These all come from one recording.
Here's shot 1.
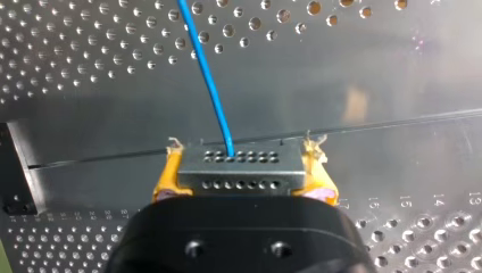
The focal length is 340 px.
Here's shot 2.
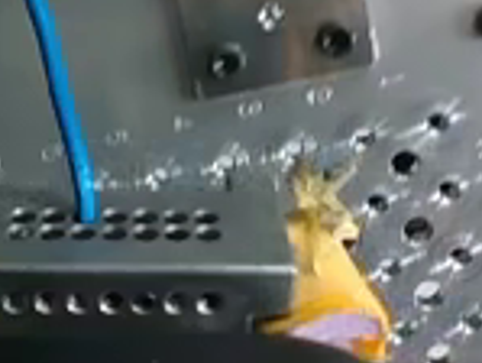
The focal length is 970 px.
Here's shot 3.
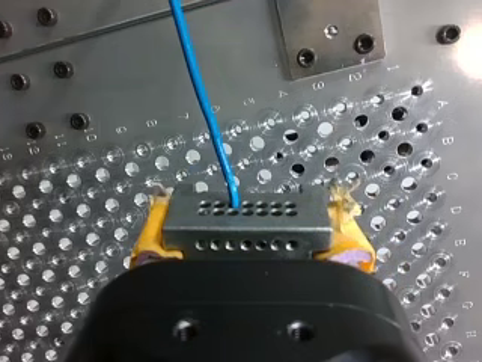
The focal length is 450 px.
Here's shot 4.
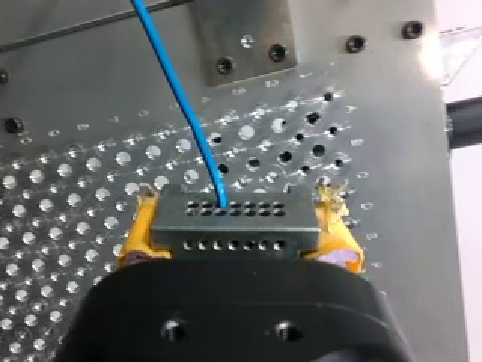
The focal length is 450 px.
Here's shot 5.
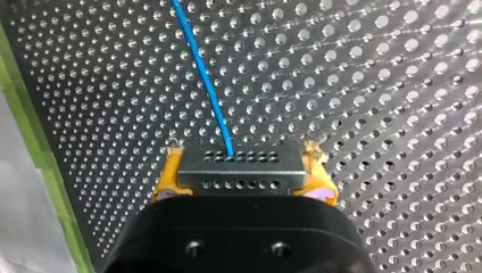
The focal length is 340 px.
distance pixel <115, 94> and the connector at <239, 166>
0.319 meters
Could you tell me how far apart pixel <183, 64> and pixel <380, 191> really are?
0.225 meters
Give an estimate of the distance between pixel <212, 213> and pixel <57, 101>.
0.427 meters
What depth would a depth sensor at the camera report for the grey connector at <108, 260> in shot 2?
0.114 meters
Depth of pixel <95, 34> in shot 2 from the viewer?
0.280 meters
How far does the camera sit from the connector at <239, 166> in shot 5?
0.118 meters
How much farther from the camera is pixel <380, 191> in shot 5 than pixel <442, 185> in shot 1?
0.095 meters
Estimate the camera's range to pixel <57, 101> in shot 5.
0.439 meters
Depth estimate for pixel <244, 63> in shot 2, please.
0.275 meters
